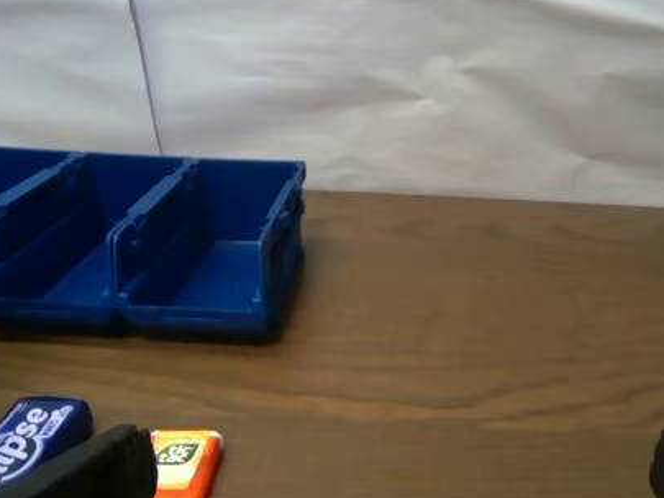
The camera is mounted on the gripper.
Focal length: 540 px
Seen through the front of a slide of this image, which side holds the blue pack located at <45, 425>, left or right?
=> left
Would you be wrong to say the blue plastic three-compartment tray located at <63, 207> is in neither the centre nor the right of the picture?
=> no
